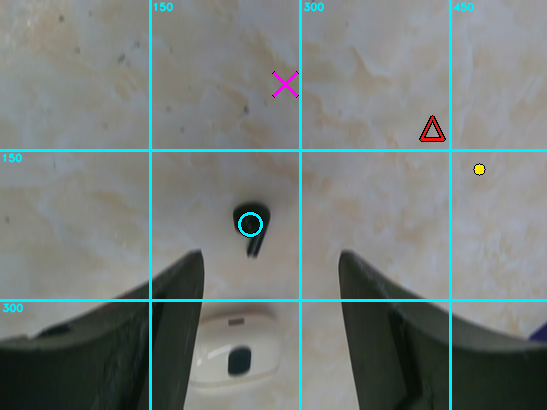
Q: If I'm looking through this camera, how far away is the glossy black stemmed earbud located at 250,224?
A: about 0.178m
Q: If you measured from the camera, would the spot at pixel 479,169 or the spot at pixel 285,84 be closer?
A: the spot at pixel 285,84
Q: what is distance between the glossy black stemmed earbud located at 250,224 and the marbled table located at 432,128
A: about 0.110m
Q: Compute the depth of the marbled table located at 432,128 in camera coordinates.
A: about 0.197m
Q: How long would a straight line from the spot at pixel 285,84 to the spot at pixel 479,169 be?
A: about 0.135m
